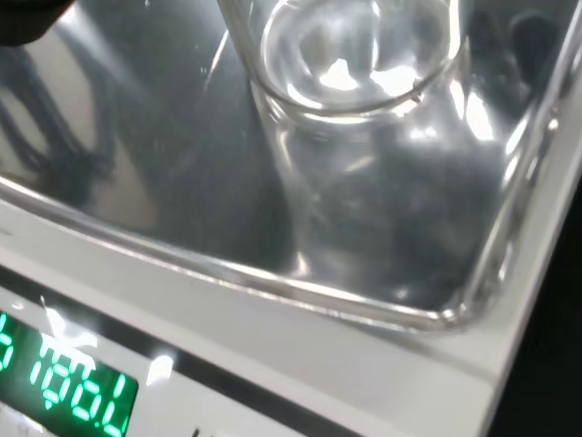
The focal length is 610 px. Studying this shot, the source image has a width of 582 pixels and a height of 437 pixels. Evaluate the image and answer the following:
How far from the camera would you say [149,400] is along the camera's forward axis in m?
0.17

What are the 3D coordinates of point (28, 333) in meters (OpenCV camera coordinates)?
(-0.077, 0.034, 0.182)

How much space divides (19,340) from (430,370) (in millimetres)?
119

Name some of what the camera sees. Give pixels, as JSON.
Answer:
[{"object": "beaker", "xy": [348, 80]}]

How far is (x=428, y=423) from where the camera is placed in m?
0.14

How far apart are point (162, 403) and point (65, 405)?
3.3 centimetres

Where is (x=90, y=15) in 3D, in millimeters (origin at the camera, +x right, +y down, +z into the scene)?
(-97, -99, 301)

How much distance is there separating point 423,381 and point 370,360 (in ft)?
0.04

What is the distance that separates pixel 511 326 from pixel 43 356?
5.10 inches

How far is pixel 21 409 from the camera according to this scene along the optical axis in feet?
0.59

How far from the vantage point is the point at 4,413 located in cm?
18.2

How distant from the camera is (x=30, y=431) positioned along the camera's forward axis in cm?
17.8

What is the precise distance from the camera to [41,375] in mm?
179

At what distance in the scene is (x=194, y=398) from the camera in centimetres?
16.0

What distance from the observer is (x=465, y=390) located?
14.2 centimetres
